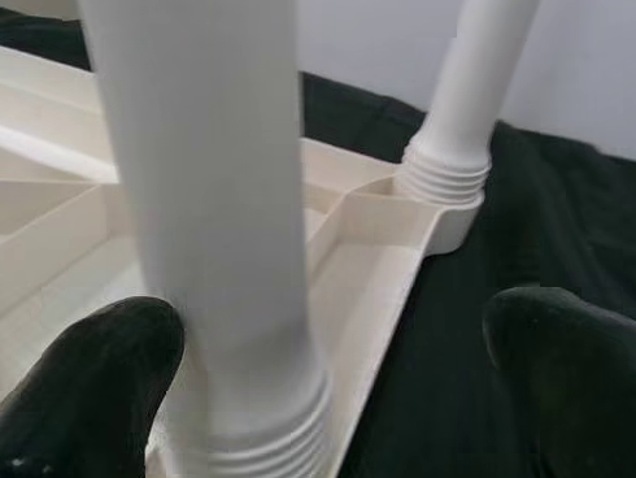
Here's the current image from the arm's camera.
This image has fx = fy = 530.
Query: checking depth order, the spot at pixel (61, 372) or the spot at pixel (506, 359) nearer the camera?
Result: The spot at pixel (61, 372), by the look of it.
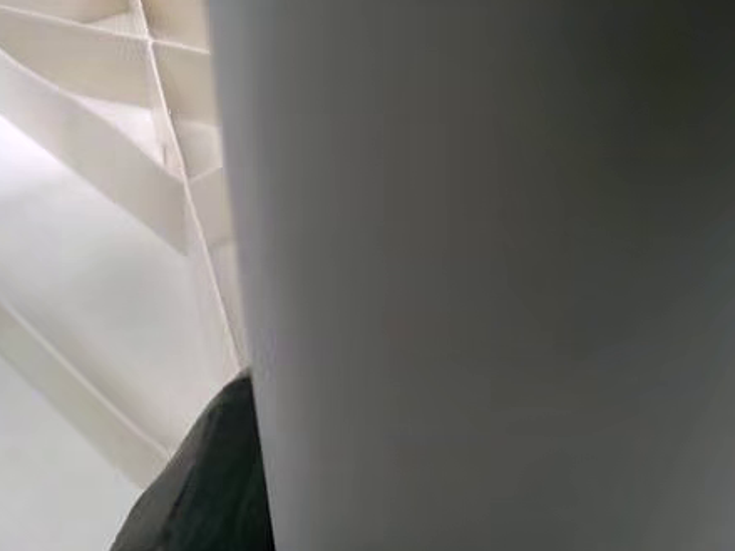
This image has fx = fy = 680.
Query: checking depth order, the spot at pixel (99, 446) or the spot at pixel (650, 175) nearer the camera?
Result: The spot at pixel (650, 175), by the look of it.
